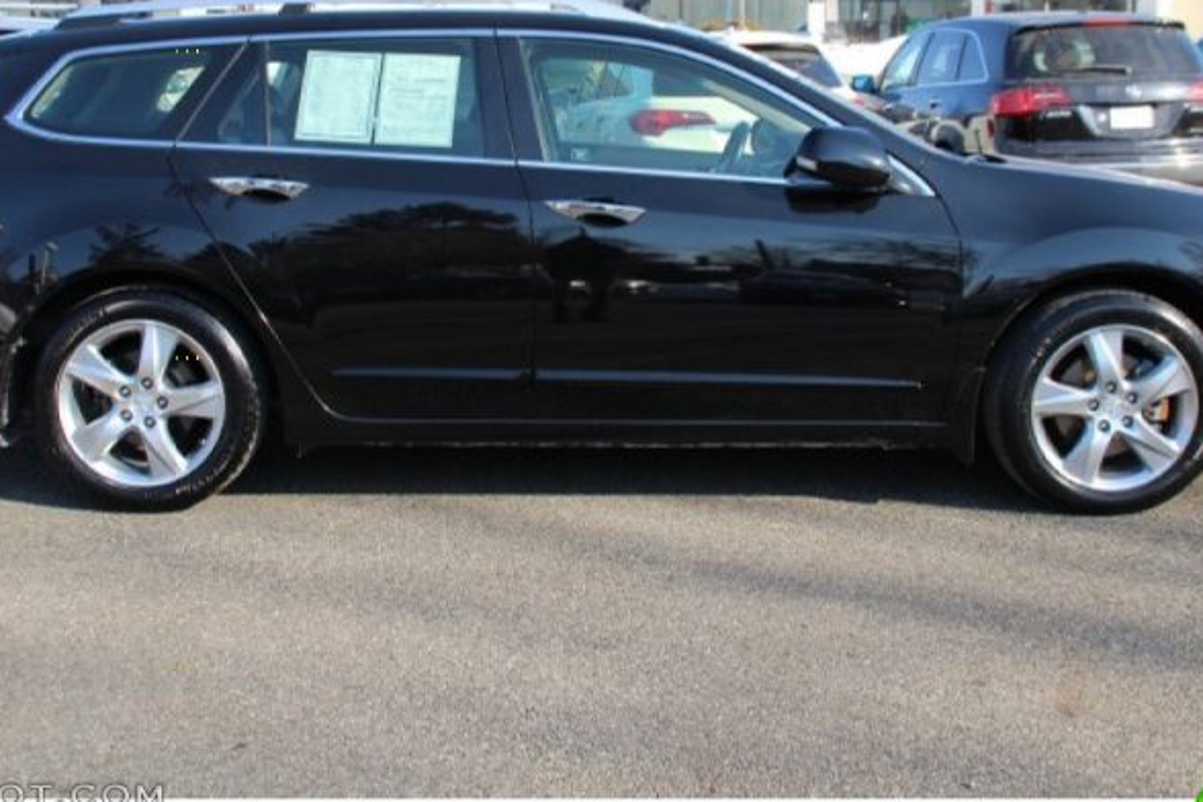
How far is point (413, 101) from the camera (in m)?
5.023
